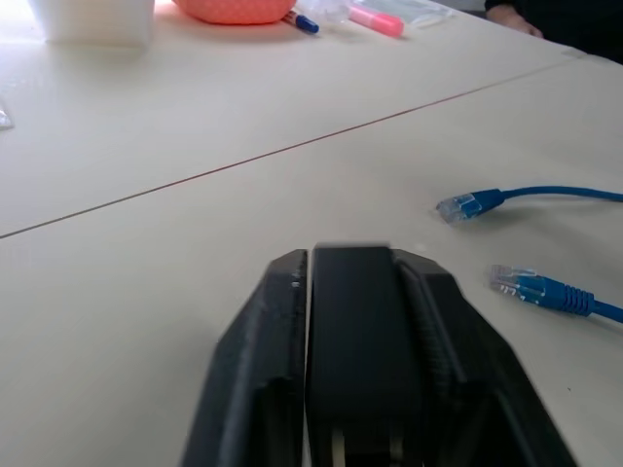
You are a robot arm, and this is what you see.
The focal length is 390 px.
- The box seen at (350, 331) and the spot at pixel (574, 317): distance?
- Roughly 149 millimetres.
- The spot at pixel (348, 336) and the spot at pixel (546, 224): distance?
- Roughly 195 millimetres.
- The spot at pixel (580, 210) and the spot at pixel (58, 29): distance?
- Roughly 425 millimetres.
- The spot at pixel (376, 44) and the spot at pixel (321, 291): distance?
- Roughly 423 millimetres.
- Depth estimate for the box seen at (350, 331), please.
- Estimated at 67 millimetres.
